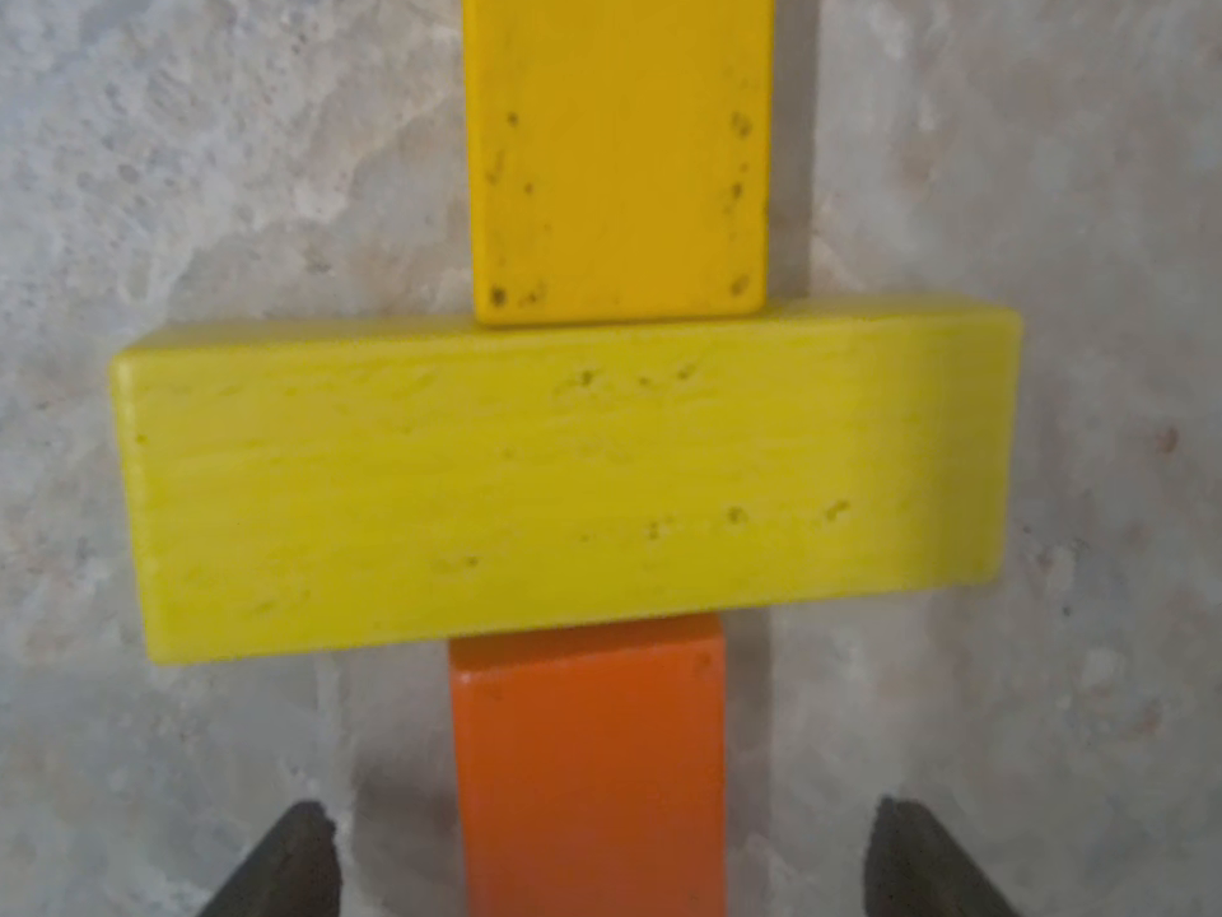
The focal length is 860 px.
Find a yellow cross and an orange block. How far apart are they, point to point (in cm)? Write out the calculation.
Yellow cross: at (564, 465), depth ≈ 8.5 cm
Orange block: at (591, 810), depth ≈ 9.3 cm
Gap across the image ≈ 3.6 cm
Depth gap = 9.3 - 8.5 = 0.8 cm
Total distance = sqrt(gap across the image^2 + depth gap^2) = sqrt(3.6^2 + 0.8^2) = 3.7 cm
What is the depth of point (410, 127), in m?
0.091
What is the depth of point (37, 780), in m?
0.097
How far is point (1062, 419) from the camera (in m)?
0.113
